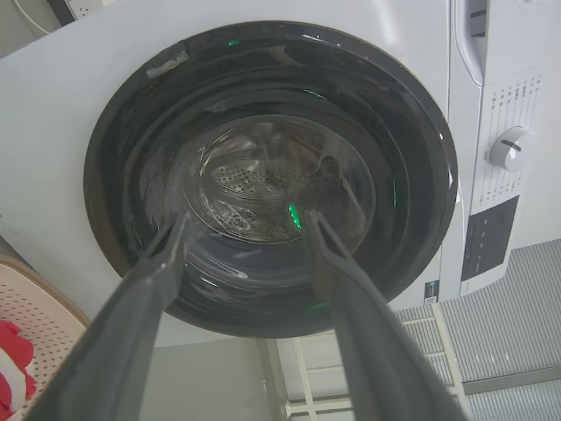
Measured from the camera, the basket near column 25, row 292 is 38.7 centimeters away.
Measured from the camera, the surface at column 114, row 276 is 50.2 centimeters away.
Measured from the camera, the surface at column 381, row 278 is 46.3 centimeters away.
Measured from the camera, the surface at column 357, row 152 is 37.8 centimeters away.
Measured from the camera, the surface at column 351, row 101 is 32.2 centimeters away.
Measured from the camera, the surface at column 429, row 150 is 36.4 centimeters away.
